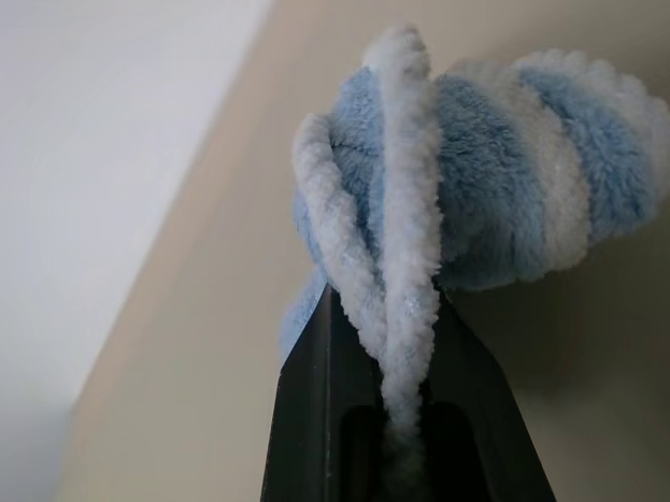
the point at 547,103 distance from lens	77 millimeters
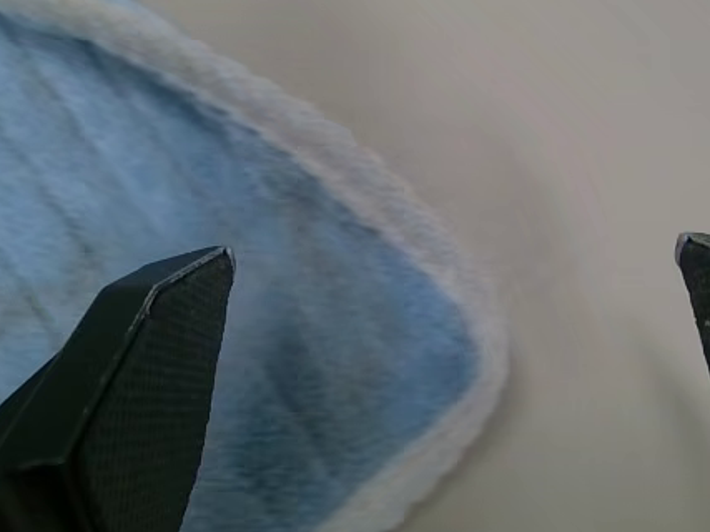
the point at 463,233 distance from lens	122 millimeters
